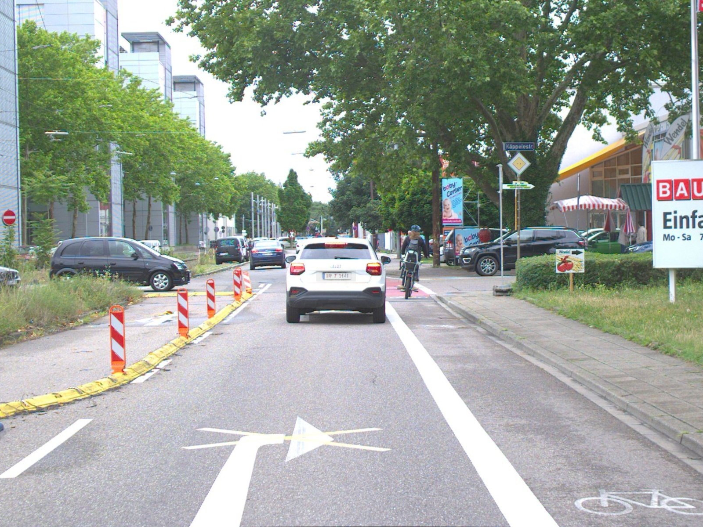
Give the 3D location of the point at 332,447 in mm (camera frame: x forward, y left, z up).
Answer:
(10866, 134, -1319)

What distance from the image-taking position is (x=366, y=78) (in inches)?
2149

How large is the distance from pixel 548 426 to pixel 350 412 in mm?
1865

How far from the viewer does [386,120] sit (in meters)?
59.4

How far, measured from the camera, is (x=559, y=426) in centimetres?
1211

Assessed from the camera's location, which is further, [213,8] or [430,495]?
[213,8]

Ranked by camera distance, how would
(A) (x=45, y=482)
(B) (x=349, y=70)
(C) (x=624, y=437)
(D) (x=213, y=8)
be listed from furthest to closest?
(D) (x=213, y=8) → (B) (x=349, y=70) → (C) (x=624, y=437) → (A) (x=45, y=482)

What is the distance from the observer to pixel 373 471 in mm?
9871

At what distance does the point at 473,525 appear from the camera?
26.2ft

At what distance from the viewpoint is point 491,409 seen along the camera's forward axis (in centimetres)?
1325

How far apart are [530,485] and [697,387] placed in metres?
5.22

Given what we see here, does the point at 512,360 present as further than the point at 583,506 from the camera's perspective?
Yes

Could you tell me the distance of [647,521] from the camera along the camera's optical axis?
8174 mm

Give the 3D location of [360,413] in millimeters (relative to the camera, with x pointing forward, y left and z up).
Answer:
(13119, -81, -1293)

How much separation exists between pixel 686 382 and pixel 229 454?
575 cm

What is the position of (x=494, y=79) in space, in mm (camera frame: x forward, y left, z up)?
(46690, -4436, 5693)

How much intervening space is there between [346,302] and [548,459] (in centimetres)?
1559

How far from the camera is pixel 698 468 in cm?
996

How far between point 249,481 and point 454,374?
7.36 metres

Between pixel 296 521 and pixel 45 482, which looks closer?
pixel 296 521

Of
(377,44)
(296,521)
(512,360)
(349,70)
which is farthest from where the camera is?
(377,44)

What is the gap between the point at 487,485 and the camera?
9398mm

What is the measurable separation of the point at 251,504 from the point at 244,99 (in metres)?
48.0
